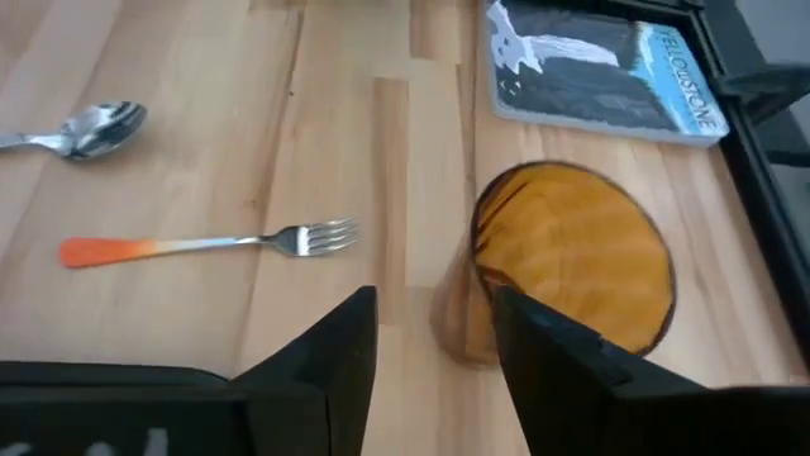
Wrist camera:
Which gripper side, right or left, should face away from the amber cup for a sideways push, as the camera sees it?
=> Left.
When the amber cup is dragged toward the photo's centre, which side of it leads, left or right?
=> Left.
